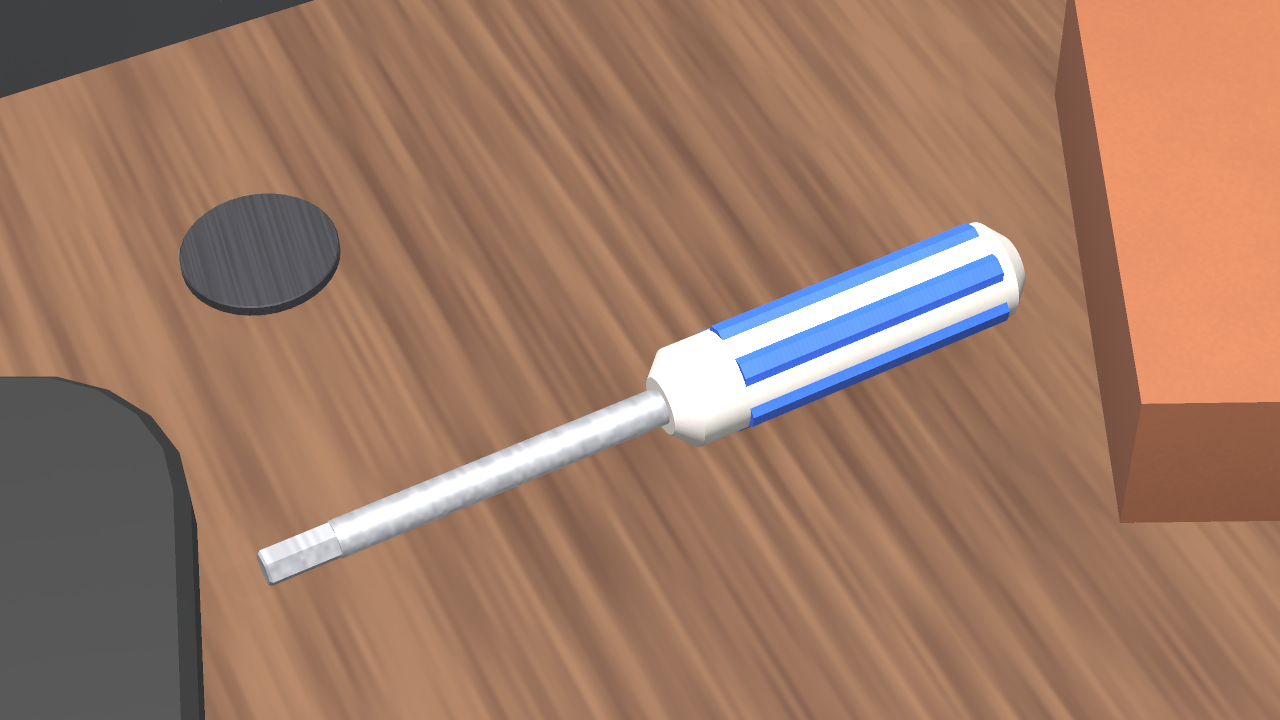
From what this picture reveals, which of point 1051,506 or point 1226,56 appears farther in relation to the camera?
point 1226,56

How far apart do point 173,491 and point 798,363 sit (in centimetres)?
8.5

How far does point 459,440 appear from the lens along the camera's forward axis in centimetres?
36.7

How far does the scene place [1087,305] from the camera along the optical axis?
1.250 ft

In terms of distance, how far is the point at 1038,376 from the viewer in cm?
37.3

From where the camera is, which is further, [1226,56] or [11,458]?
[1226,56]

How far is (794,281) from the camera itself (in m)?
0.39

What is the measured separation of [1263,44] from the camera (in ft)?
1.25

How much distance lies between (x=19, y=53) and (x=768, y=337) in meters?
0.44

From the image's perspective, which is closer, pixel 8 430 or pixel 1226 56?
pixel 8 430

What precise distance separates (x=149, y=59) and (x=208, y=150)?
0.02 m

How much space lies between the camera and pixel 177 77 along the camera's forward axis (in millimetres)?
418

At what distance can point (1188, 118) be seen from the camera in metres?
0.37

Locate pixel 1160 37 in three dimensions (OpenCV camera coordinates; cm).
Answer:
(7.5, -4.6, 38.3)

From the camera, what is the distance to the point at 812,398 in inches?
14.27

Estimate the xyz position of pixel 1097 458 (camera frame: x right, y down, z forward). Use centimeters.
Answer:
(6.2, 1.3, 36.3)
